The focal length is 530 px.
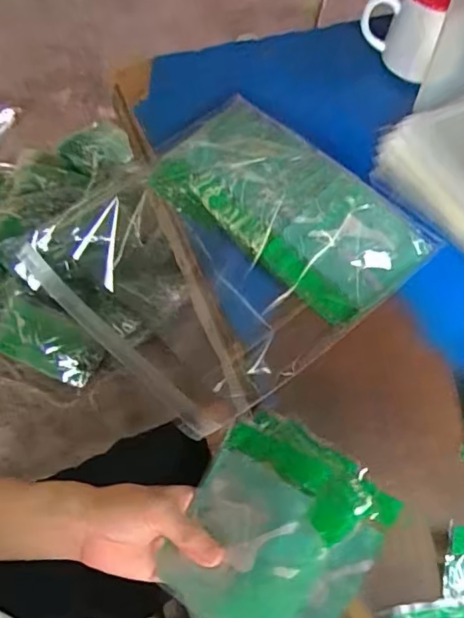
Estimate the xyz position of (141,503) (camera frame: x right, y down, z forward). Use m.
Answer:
(-0.068, 0.147, 0.389)

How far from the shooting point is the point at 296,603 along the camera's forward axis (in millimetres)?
355

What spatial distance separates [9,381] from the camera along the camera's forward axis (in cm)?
128.7

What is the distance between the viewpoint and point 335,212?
0.541 m

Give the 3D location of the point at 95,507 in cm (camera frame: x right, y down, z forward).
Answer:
(-10.5, 15.4, 39.9)

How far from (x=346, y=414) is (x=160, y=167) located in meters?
0.337

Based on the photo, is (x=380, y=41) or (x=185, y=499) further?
(x=380, y=41)

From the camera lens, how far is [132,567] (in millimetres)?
403

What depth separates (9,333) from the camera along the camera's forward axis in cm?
131.9

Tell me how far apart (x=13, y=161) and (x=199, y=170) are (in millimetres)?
1277

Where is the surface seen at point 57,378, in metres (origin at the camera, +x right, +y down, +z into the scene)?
(-0.412, 0.170, 1.274)

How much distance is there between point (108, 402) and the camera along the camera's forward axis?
1.287 metres

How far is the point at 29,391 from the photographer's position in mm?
1276

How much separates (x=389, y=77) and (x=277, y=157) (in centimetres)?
22.4

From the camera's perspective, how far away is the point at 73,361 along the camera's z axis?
125.1cm

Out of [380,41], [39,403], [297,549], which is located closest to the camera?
[297,549]

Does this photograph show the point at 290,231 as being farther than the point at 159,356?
No

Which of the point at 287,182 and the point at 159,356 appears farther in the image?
the point at 159,356

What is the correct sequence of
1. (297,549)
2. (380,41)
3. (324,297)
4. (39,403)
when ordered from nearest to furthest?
(297,549), (324,297), (380,41), (39,403)

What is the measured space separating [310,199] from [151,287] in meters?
0.803

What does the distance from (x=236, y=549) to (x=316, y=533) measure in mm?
64

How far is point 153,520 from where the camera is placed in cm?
37.8

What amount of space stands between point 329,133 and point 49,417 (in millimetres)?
921
